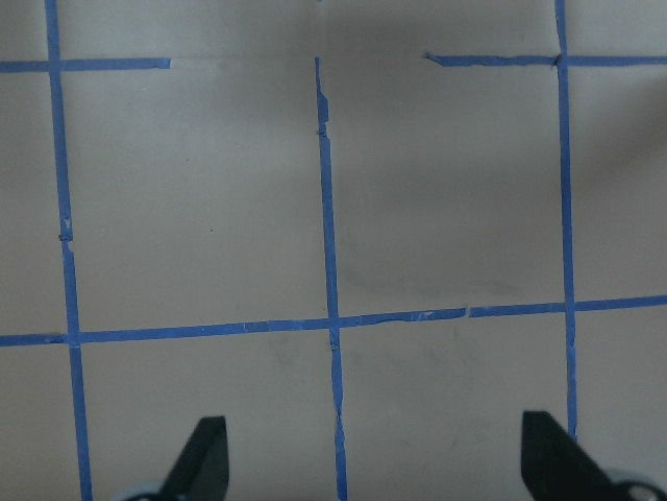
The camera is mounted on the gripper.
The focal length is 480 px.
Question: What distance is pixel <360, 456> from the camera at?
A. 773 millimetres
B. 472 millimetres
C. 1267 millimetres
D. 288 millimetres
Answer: B.

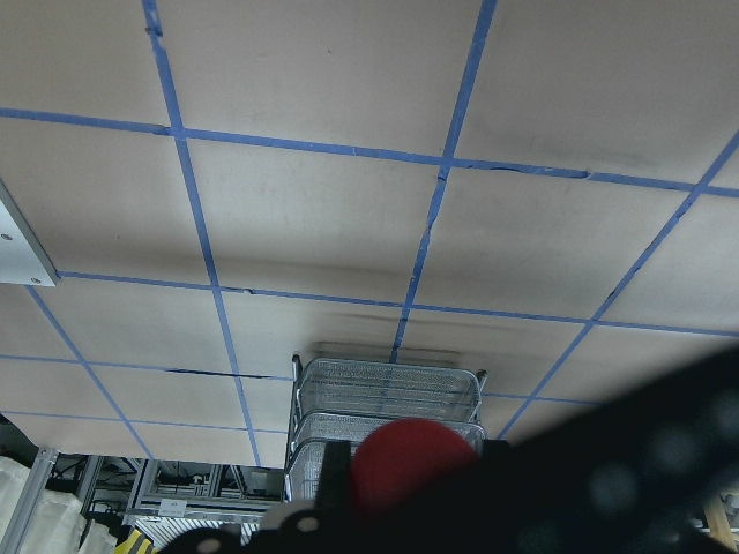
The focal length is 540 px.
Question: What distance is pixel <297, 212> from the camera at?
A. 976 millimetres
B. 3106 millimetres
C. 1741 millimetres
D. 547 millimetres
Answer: D.

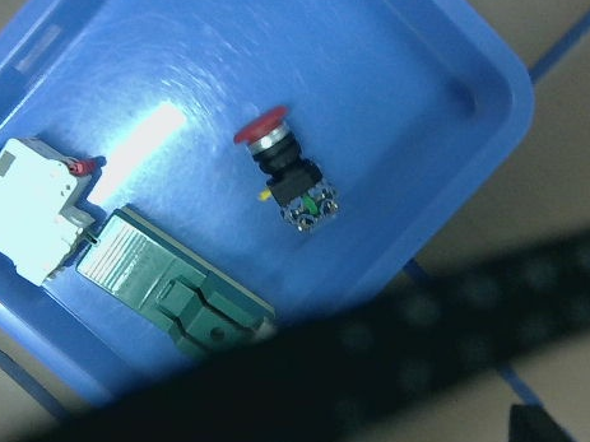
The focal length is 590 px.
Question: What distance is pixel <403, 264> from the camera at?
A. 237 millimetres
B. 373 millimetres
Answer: B.

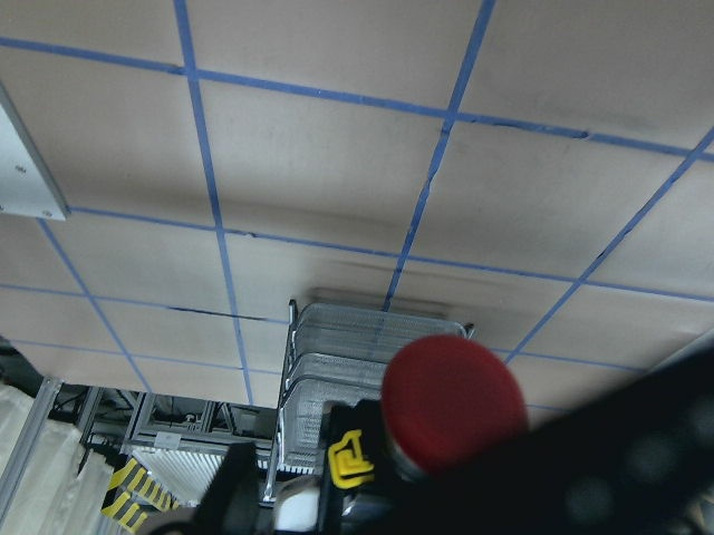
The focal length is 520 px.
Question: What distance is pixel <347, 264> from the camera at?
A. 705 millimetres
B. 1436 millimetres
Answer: A.

